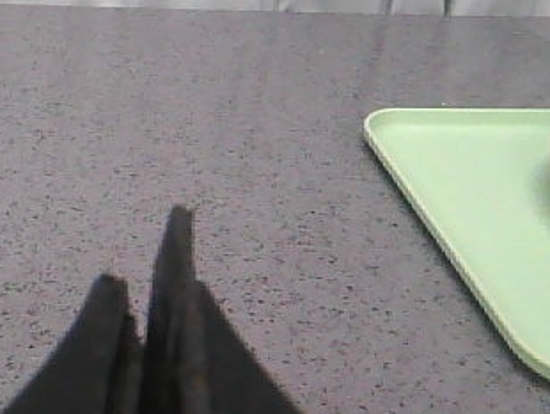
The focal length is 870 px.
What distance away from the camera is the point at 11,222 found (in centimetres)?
45.6

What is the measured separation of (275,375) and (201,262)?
0.09 m

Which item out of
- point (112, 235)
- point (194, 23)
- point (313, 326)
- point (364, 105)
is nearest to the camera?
point (313, 326)

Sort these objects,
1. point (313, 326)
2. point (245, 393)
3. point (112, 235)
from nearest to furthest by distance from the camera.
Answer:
point (245, 393) < point (313, 326) < point (112, 235)

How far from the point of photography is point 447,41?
79.3 centimetres

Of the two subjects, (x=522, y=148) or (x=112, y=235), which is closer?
(x=112, y=235)

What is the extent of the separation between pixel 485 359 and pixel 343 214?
12.4 cm

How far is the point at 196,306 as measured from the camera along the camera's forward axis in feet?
0.35

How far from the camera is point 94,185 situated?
1.644 feet

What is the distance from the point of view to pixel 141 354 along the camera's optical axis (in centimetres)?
12.1

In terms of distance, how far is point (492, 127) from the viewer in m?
0.63

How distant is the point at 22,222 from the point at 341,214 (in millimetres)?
181

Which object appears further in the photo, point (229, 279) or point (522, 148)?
point (522, 148)

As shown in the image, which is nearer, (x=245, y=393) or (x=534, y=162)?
(x=245, y=393)

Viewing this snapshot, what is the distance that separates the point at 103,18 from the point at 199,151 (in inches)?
10.00

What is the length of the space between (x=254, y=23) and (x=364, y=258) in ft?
1.19

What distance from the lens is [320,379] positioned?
389 mm

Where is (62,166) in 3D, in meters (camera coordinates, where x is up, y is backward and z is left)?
(0.024, -0.514, 0.127)

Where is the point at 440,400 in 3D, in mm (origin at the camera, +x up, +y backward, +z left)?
(-81, -390, -69)

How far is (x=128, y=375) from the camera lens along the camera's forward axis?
10.3 centimetres

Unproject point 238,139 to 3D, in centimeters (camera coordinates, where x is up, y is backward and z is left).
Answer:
(4.4, -57.4, 2.4)

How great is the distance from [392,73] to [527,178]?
17.4 cm

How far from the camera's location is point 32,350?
1.233 ft
